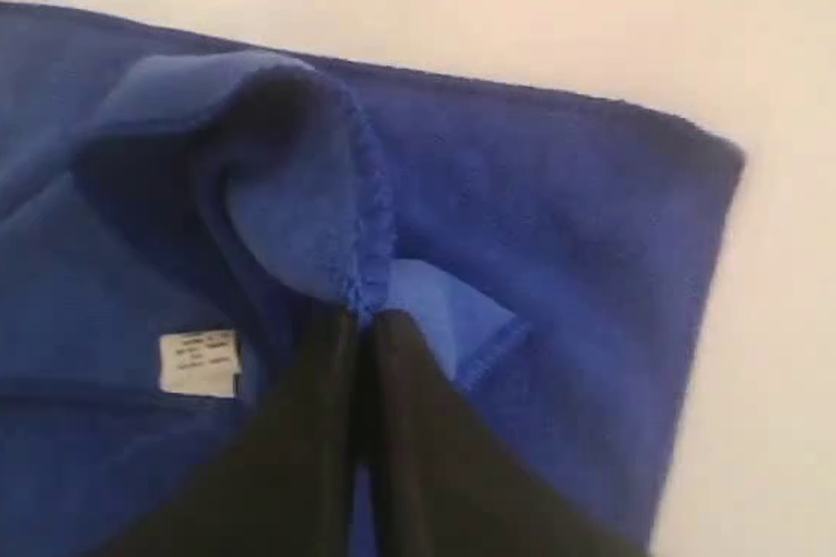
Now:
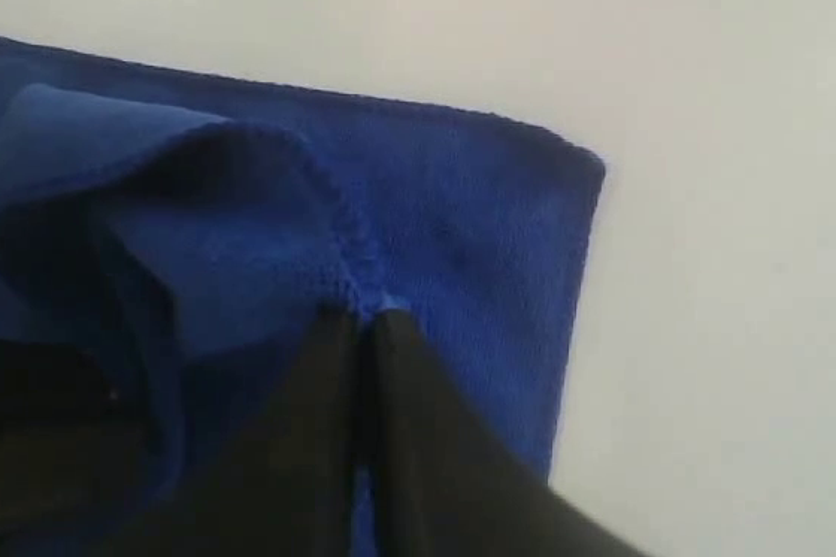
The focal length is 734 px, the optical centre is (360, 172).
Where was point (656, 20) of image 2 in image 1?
[805, 5]
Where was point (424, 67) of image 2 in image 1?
[549, 53]
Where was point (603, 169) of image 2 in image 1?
[742, 160]
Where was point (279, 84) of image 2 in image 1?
[397, 68]
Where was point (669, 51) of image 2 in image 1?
[820, 38]
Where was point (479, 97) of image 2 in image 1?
[609, 84]
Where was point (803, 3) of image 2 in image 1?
out of view
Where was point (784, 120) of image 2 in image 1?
out of view
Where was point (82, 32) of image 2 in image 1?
[200, 14]
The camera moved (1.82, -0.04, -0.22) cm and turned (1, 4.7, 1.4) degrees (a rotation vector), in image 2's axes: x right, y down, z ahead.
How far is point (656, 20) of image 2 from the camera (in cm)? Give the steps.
Match in image 1: (805, 5)
Lens distortion: small
Corrected for the turn = (805, 5) rotated by (-1, -4.7, -1.4) degrees = (721, 16)
Shift in x = 721 - 656 = 65 px
Pixels from centre = 721 - 360 = 361 px
Depth = (focal length × move right - pixels from centre × move ahead) / shift = (734 × 1.82 - 361 × (-0.22)) / 65 = (1335.88 - (-79.42)) / 65 = 1415.3 / 65 = 21.8 cm
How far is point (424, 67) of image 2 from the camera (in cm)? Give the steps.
Match in image 1: (549, 53)
Lens distortion: small
Corrected for the turn = (549, 53) rotated by (-1, -4.7, -1.4) degrees = (483, 64)
Shift in x = 483 - 424 = 59 px
Pixels from centre = 483 - 360 = 123 px
Depth = (focal length × move right - pixels from centre × move ahead) / shift = (734 × 1.82 - 123 × (-0.22)) / 59 = (1335.88 - (-27.06)) / 59 = 1362.94 / 59 = 23.1 cm
